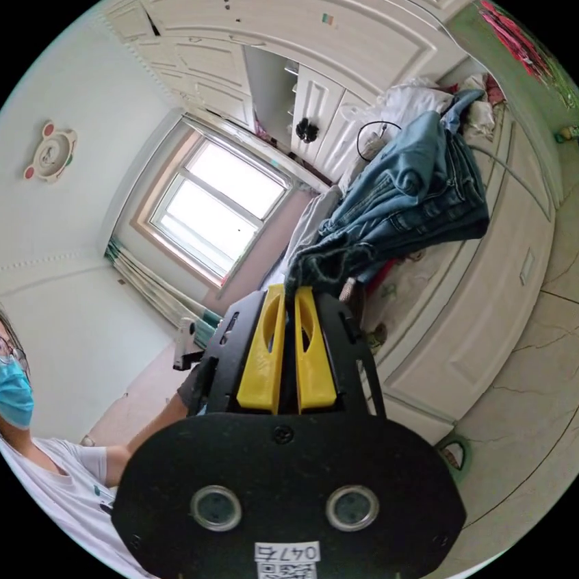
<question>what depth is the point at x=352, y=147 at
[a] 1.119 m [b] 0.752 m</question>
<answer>a</answer>
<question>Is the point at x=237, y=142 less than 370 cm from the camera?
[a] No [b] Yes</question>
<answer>b</answer>
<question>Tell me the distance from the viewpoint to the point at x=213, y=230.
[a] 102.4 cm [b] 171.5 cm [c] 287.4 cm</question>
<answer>c</answer>
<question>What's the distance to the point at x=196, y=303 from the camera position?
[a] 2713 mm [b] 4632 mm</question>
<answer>a</answer>
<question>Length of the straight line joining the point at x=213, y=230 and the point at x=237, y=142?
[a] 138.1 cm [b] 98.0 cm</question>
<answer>a</answer>
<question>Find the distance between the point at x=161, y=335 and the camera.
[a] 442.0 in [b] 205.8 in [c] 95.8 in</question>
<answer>c</answer>
